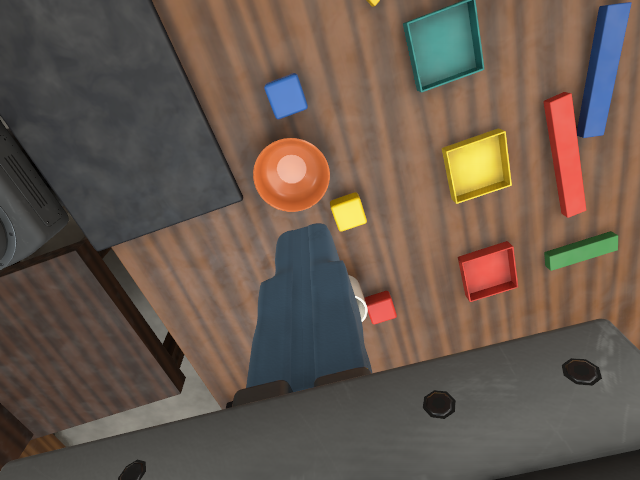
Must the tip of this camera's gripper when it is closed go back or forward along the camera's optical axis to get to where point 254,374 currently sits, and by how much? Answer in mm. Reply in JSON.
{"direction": "back", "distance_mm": 63}

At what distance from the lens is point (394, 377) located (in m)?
0.07

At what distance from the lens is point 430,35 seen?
578 millimetres

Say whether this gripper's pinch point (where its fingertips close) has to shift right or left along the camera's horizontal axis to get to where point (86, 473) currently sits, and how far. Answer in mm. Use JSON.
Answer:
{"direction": "left", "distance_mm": 35}

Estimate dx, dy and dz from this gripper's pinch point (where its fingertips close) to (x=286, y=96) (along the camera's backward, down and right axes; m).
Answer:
(-0.421, -0.213, -0.045)

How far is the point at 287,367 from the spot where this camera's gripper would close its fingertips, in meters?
0.07

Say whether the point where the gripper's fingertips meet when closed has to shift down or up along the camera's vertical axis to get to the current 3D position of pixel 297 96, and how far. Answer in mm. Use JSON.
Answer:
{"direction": "up", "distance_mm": 214}

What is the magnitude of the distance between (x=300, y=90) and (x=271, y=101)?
1.79 inches

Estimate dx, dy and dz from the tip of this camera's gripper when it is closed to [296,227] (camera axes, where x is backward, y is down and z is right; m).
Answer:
(-0.554, -0.026, -0.038)

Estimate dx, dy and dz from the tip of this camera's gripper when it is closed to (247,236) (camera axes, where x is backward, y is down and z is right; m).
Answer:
(-0.555, -0.010, -0.126)

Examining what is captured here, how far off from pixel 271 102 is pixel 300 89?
0.152 ft

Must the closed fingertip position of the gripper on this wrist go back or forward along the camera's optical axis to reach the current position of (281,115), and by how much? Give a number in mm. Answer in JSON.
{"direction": "forward", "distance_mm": 433}

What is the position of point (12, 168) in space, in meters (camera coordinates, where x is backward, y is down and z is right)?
(-0.595, -0.108, -0.465)

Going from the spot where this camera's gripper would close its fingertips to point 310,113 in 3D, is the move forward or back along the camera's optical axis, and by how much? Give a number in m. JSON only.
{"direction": "forward", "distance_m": 0.465}

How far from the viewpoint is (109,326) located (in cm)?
112.0

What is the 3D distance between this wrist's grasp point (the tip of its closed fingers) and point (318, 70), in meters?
0.51

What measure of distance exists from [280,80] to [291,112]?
4.7cm

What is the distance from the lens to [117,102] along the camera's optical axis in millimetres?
580

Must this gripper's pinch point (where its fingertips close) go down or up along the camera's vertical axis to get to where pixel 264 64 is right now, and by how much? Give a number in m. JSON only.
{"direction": "up", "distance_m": 0.264}

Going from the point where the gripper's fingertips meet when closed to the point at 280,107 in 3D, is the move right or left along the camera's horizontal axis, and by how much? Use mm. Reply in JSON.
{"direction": "left", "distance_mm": 54}
